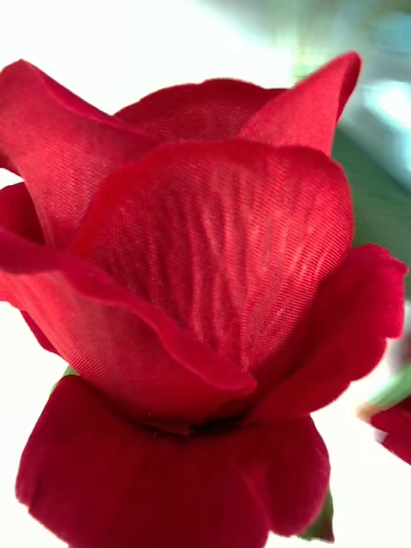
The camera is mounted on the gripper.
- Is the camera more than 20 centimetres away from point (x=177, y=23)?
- no
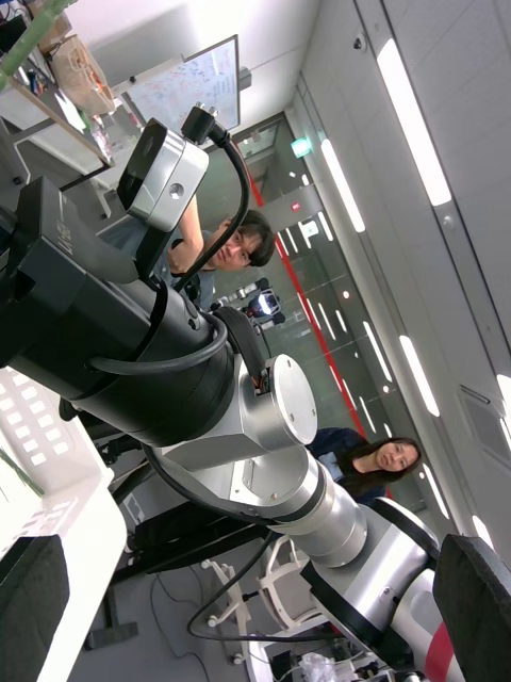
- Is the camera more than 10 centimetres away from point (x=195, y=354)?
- yes
